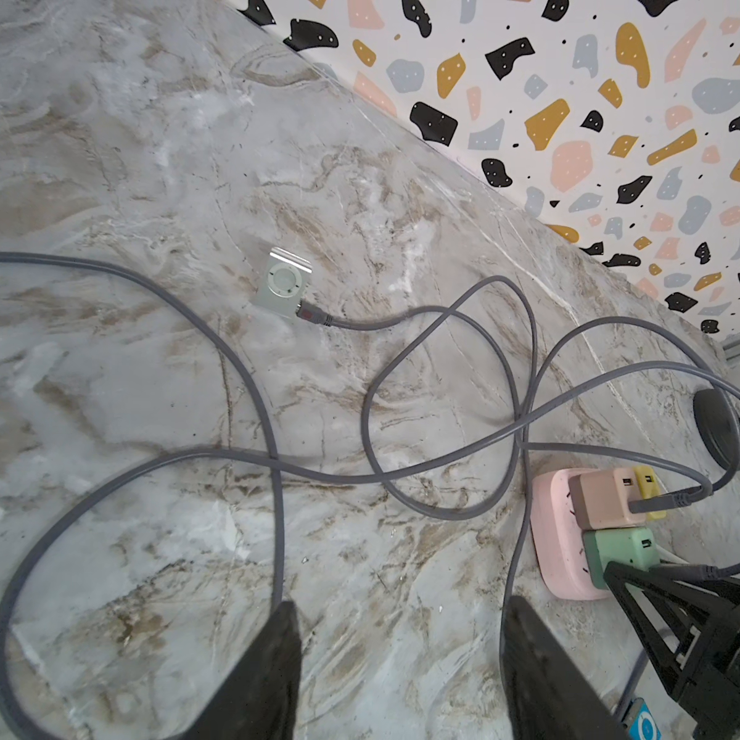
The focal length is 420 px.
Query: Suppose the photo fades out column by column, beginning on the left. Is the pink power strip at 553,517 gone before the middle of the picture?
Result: no
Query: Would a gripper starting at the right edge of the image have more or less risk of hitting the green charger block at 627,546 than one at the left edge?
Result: more
